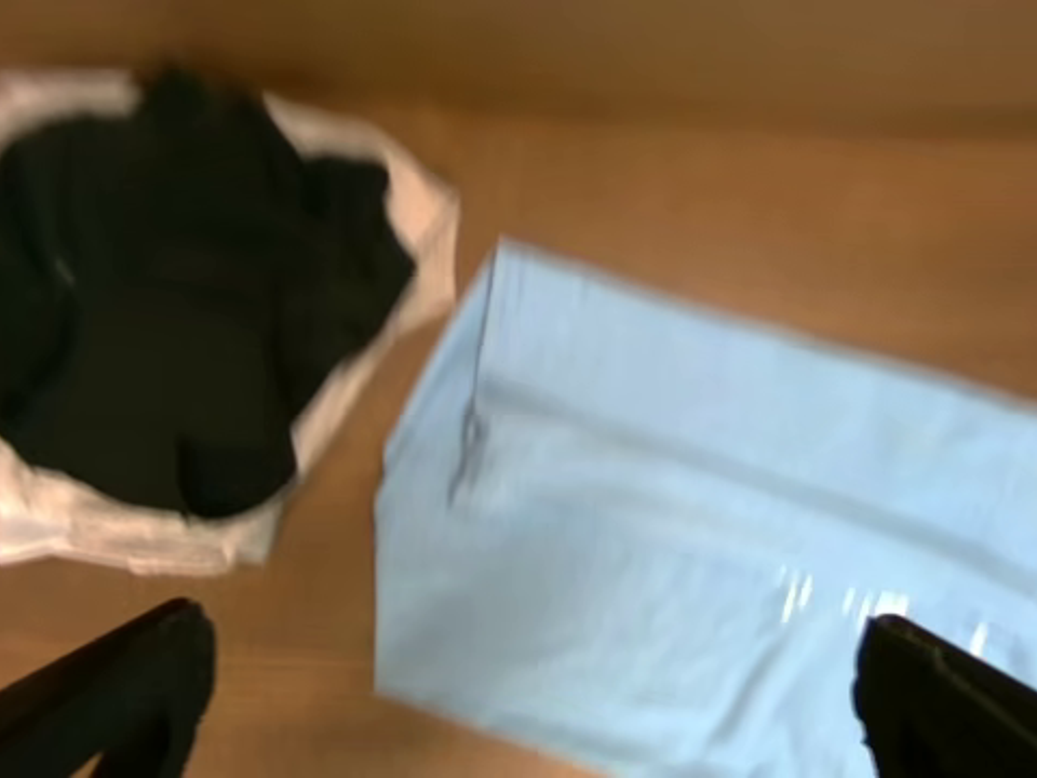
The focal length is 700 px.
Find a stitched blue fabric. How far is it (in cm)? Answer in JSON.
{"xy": [690, 487], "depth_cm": 45.2}
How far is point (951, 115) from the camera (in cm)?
49.5
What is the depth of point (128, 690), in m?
0.076
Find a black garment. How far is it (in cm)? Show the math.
Position in the image: (189, 266)
Edge pixels: (66, 472), (262, 106)
Apparent span = √((262 − 66)² + (472 − 106)²) = 415 px
Actual span ≈ 20.2 cm
Distance = focal length × actual span / apparent span = 700 × 20.2 / 415 = 34.1 cm
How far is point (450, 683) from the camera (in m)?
0.424
